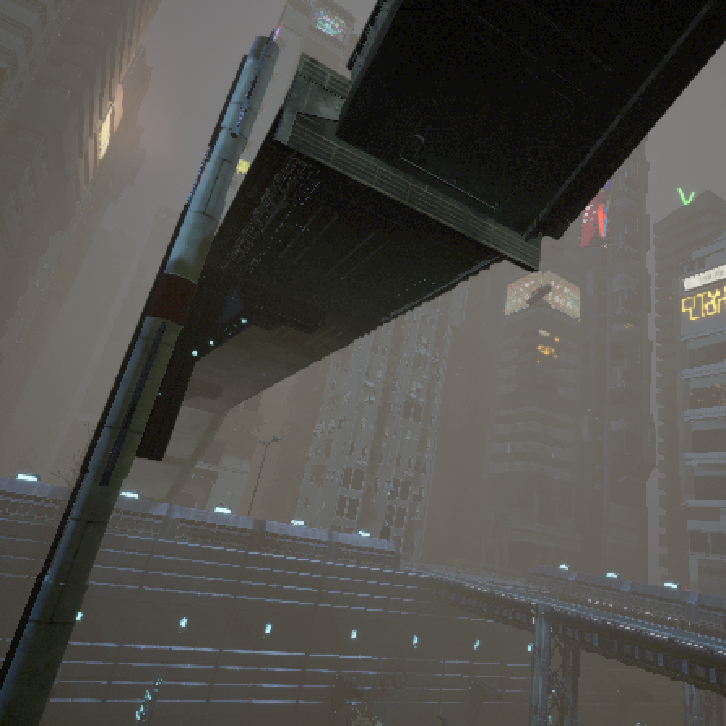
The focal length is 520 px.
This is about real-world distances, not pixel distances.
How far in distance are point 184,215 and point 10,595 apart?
29852mm

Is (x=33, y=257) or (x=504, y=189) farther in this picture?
(x=33, y=257)

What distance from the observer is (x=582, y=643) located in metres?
29.9

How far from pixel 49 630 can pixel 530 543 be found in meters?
66.3

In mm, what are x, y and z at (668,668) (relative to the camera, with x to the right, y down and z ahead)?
(15076, 14942, 25181)

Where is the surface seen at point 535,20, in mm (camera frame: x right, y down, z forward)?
(2652, -5288, 7389)

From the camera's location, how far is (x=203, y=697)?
36.1 meters

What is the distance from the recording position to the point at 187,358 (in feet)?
44.2

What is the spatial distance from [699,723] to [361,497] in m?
34.1

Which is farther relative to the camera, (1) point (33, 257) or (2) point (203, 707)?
(1) point (33, 257)

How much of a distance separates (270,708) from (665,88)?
41.9m

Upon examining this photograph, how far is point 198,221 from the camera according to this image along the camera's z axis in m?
13.1

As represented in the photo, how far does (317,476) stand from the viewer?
6756 centimetres

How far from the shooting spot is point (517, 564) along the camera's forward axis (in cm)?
6697

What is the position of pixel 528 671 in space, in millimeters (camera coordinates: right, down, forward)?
(14833, 27063, 46643)

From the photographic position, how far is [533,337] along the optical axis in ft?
252

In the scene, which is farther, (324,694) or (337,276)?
(324,694)

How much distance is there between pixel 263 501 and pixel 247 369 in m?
55.5

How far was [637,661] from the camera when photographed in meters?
26.5

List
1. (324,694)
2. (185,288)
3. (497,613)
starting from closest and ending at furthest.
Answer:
(185,288), (497,613), (324,694)

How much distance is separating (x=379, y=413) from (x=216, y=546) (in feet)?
91.8

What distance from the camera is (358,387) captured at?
60.7 metres

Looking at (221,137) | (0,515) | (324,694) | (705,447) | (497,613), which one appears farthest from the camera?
(705,447)
